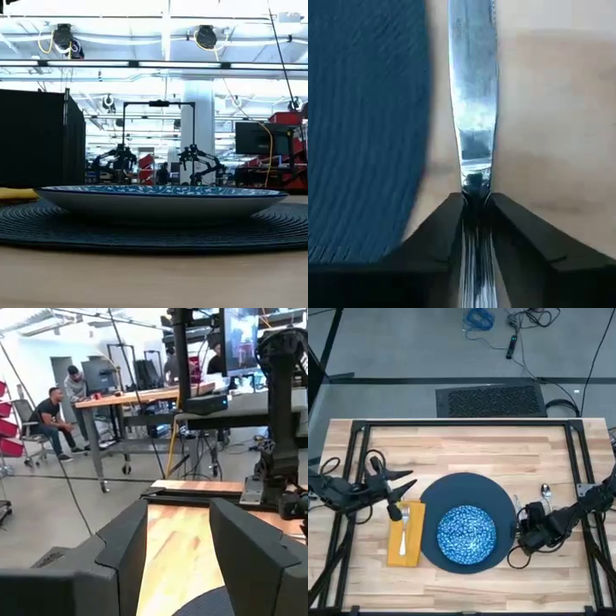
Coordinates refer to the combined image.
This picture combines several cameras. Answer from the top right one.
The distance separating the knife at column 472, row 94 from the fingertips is 43 millimetres.
